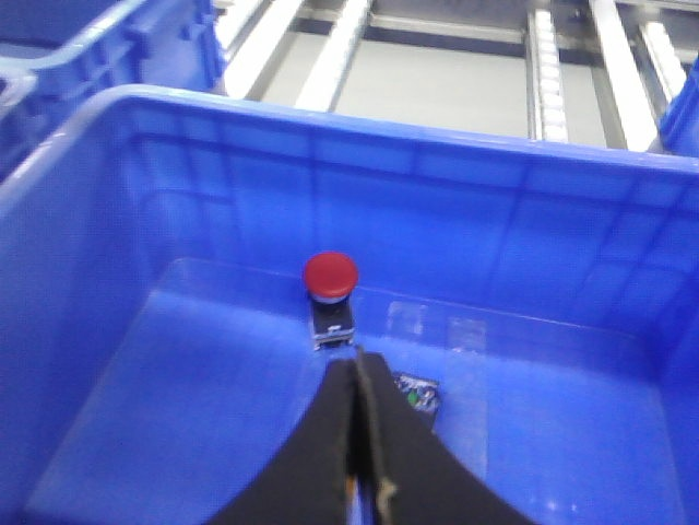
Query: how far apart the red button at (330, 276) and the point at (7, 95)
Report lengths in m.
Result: 0.229 m
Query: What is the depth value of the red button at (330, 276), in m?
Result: 0.348 m
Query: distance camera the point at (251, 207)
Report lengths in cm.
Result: 38.9 cm
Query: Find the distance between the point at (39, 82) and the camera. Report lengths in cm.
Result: 35.6 cm
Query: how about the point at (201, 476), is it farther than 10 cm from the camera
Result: Yes
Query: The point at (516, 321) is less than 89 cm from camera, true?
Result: Yes
